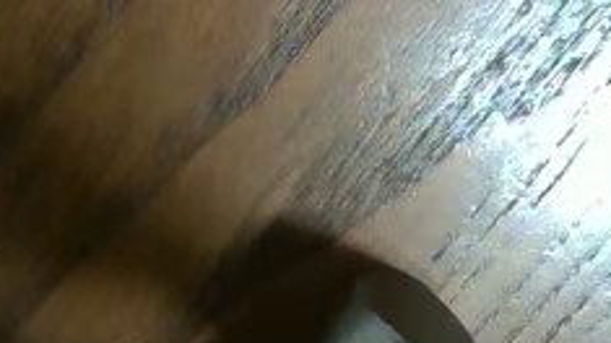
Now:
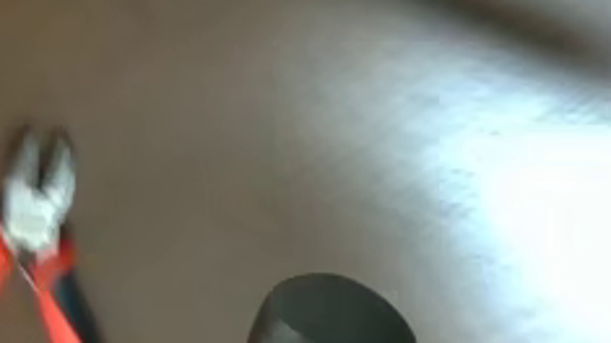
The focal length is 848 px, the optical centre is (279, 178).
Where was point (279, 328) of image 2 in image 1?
on the gripper
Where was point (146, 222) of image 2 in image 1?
out of view
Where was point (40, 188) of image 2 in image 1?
out of view
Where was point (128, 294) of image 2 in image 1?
out of view
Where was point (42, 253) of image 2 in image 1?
out of view
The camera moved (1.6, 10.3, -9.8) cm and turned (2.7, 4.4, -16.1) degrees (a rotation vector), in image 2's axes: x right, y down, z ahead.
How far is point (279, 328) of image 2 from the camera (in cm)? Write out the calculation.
Same point in image 1: it moves with the camera, so can't triangulate
Depth by eye ≈ 8.8 cm
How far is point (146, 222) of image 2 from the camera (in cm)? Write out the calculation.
Same point in image 1: out of view, so can't triangulate
Depth by eye ≈ 23.2 cm
